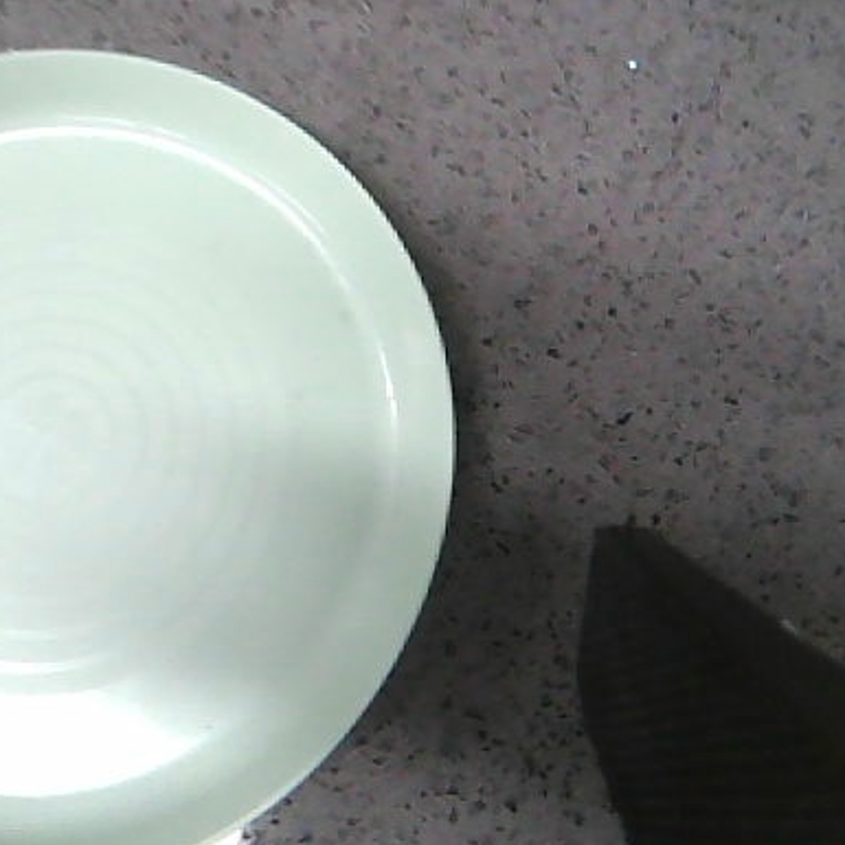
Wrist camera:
What is the depth value of the plate? Answer in inches.

10.4 inches

How far laterally do the gripper fingers have to travel to be aligned with the plate? Answer in inches.

left 2.2 inches

